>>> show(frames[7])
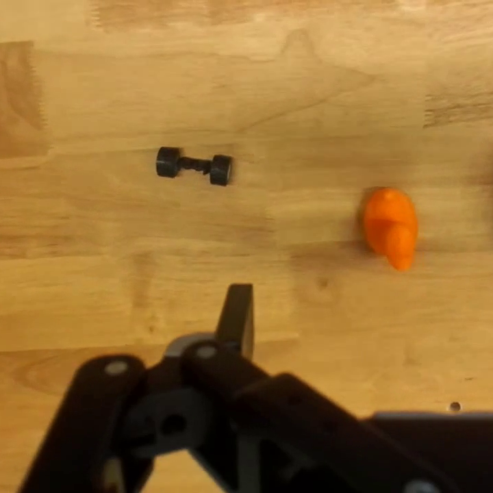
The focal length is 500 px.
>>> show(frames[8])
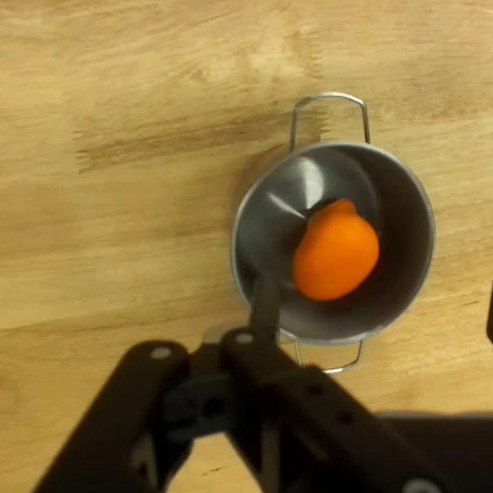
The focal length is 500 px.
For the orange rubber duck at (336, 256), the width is 51 mm.
